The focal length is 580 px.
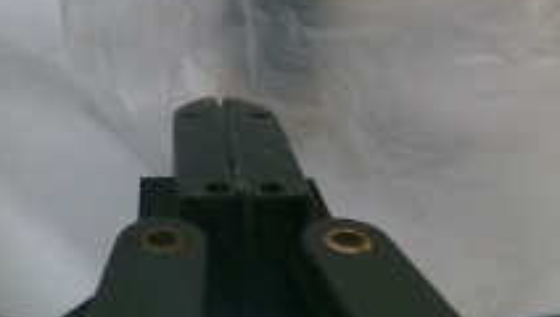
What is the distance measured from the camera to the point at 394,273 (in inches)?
2.66

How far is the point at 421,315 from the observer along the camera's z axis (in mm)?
61

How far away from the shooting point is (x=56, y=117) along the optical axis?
1.032ft

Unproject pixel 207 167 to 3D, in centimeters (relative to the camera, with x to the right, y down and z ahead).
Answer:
(-1.1, 0.1, 8.8)

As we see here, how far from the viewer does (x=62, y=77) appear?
0.349 m

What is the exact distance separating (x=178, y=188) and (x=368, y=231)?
0.086 feet

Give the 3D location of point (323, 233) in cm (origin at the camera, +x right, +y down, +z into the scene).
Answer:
(0.5, 0.9, 7.4)

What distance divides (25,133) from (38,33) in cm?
13.0

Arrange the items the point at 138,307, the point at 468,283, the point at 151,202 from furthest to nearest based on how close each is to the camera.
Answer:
the point at 468,283, the point at 151,202, the point at 138,307

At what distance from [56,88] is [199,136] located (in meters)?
0.271

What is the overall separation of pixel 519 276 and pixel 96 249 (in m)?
0.163

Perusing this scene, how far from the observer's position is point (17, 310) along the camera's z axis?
213mm

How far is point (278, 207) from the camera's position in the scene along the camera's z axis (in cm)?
8.2

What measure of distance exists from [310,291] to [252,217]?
1.5 centimetres

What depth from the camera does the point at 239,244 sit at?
0.082 m

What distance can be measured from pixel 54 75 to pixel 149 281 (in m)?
0.325

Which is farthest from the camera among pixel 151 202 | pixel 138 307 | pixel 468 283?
pixel 468 283

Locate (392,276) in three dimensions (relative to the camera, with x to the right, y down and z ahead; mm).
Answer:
(12, 13, 67)

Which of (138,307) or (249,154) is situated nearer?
(138,307)

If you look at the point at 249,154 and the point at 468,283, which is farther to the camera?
the point at 468,283

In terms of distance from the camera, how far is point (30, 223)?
249 mm

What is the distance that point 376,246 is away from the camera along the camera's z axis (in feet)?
0.237
